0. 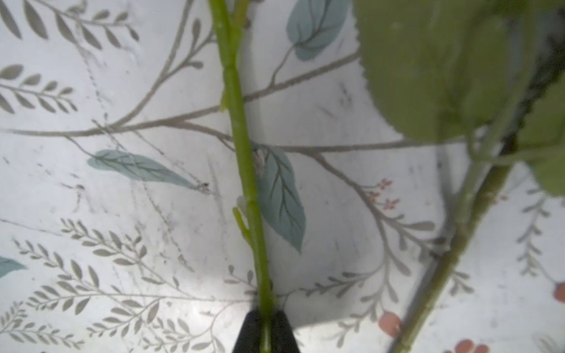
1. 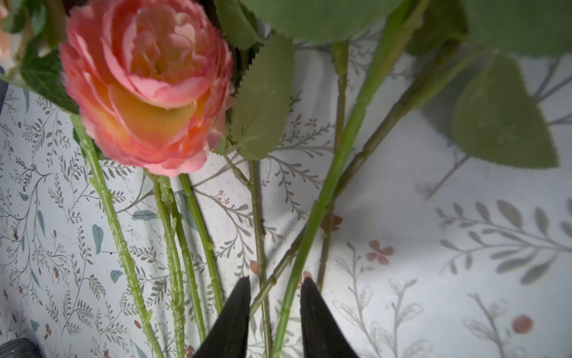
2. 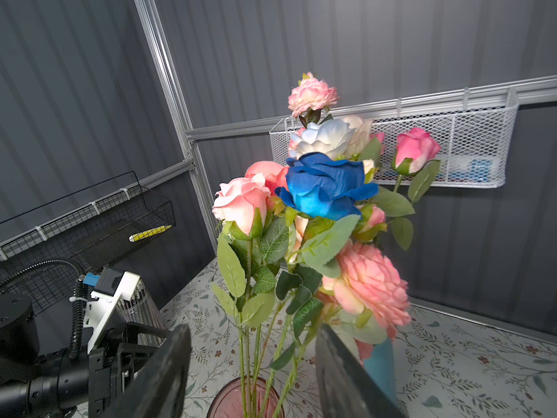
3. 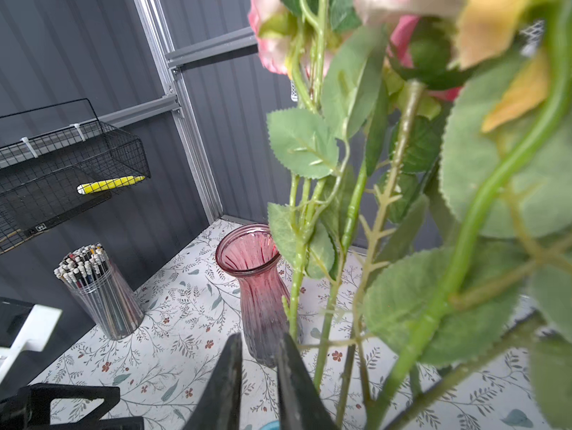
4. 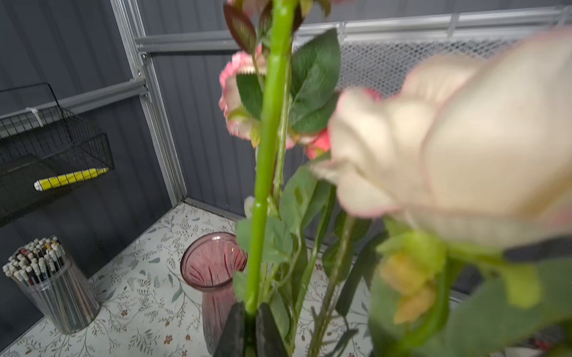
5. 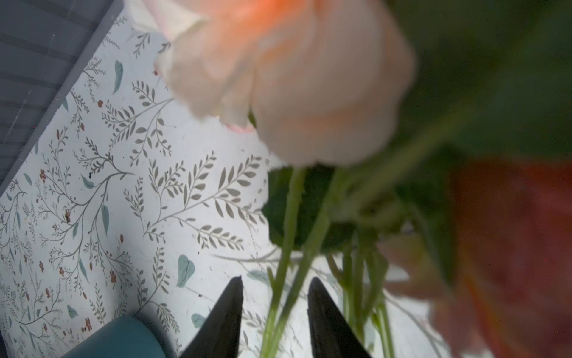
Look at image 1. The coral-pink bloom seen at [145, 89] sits 0.07 m from the camera.
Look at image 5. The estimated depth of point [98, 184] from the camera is 0.20 m.
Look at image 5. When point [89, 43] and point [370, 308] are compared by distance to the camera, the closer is point [370, 308].
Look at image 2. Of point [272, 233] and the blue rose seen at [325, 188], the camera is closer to the blue rose seen at [325, 188].
